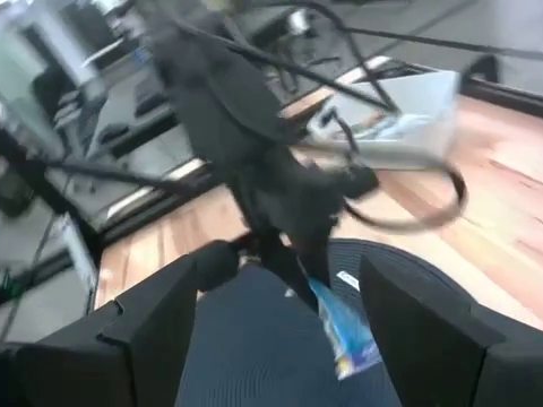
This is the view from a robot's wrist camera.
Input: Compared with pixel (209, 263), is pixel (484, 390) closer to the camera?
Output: yep
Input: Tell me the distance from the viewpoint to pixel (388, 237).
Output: around 0.463m
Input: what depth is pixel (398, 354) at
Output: around 0.086m
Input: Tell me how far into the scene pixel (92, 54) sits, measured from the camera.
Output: around 4.023m
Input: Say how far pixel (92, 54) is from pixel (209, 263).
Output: around 4.587m
